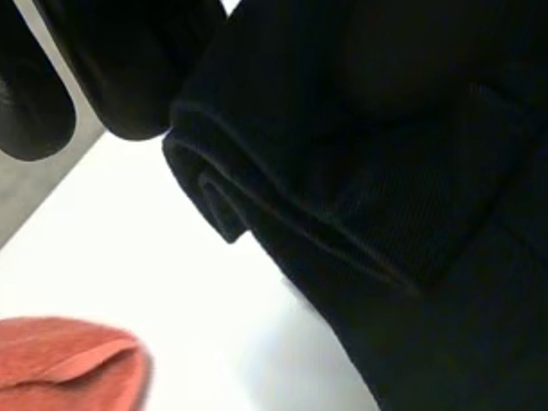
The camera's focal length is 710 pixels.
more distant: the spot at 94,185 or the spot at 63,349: spot at 94,185
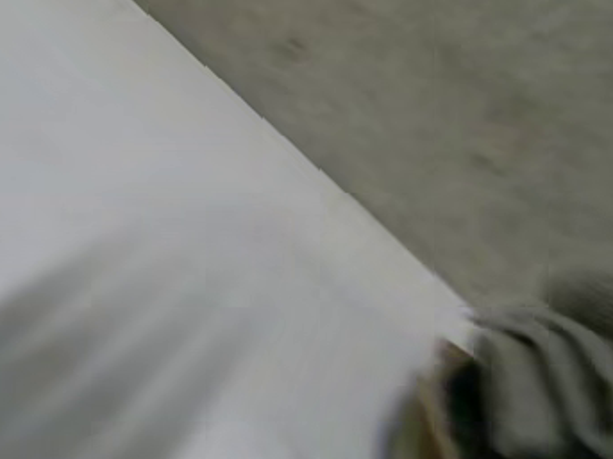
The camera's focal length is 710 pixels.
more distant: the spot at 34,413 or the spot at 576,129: spot at 576,129
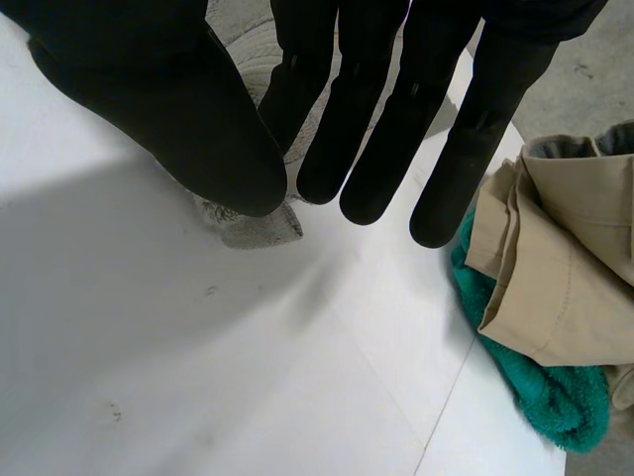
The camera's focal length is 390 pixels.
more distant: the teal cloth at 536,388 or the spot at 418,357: teal cloth at 536,388
